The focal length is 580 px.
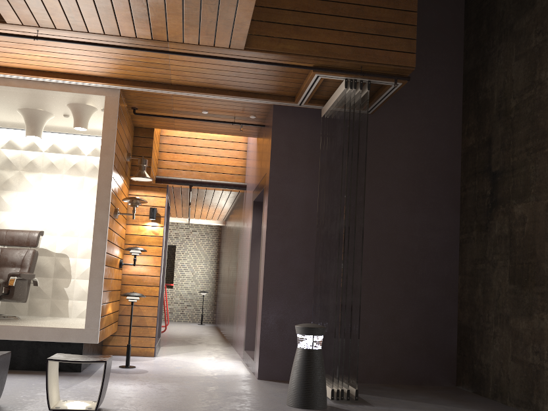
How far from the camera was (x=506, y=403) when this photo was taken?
18.0 feet

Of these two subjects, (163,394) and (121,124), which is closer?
(163,394)

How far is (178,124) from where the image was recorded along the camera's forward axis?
305 inches

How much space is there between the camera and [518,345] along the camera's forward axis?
5.41 metres

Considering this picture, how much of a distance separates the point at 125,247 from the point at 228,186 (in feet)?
6.87

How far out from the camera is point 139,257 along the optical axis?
7750 mm

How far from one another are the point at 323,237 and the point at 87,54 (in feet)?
9.45

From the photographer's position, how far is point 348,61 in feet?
17.6

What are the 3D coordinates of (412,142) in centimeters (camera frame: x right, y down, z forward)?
(162, -73, 685)

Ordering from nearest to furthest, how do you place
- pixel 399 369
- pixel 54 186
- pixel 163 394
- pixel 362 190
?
1. pixel 163 394
2. pixel 362 190
3. pixel 399 369
4. pixel 54 186

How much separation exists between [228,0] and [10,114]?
405cm

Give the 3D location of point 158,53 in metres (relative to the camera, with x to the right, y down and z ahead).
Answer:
(-1.02, -1.34, 5.19)

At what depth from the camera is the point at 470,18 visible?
6.99 metres

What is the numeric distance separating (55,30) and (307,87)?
7.83ft

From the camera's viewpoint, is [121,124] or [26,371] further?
[121,124]

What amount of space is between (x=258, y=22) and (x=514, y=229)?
3.11 meters

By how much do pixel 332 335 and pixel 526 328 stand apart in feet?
5.81

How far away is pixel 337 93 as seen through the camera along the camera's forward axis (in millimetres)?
5824

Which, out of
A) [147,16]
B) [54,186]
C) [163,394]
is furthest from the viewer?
[54,186]

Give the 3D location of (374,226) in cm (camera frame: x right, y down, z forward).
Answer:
(114, 24, 664)

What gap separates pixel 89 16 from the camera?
4.73 metres

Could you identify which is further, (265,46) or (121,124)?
(121,124)

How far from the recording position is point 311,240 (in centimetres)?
651
